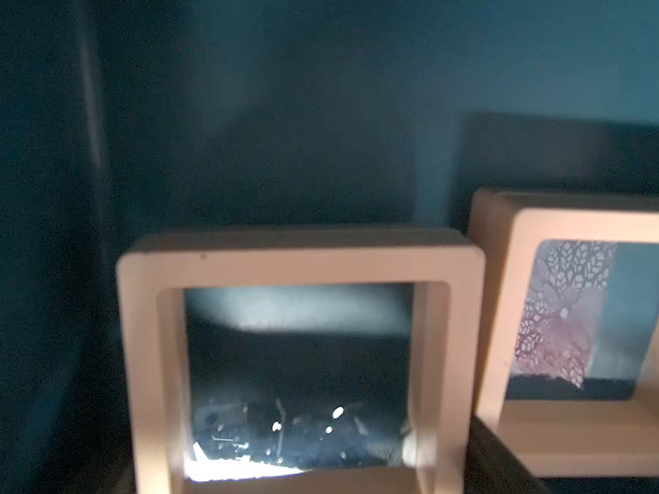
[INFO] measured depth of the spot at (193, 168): 8.8 centimeters
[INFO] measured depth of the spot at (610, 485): 12.3 centimeters
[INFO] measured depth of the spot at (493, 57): 8.4 centimeters
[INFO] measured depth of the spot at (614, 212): 8.2 centimeters
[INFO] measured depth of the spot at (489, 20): 8.1 centimeters
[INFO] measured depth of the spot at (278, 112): 8.4 centimeters
